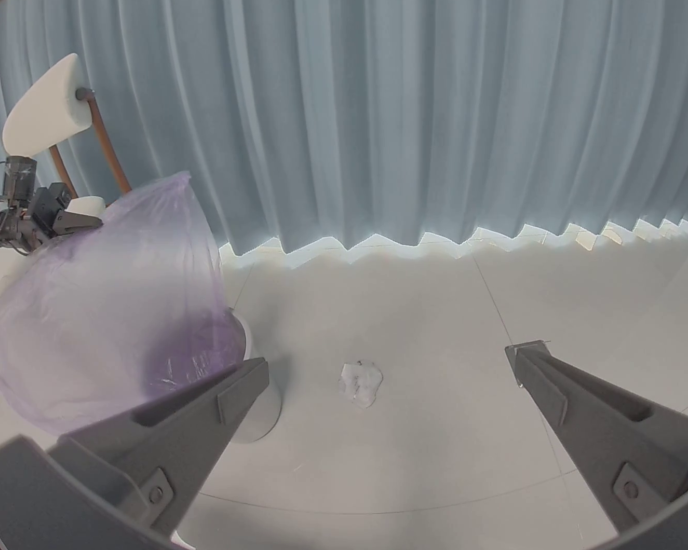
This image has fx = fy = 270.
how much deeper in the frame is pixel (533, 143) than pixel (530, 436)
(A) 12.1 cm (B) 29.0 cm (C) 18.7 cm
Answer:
C
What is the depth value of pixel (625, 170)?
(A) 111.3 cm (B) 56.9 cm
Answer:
B
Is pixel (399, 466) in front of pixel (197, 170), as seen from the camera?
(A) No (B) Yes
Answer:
B
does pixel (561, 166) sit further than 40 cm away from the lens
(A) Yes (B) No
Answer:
A
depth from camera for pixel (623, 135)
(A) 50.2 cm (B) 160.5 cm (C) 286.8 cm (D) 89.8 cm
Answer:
A
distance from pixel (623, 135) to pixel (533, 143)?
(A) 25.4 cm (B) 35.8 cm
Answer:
B
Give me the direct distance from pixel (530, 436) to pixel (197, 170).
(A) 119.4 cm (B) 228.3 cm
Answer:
A
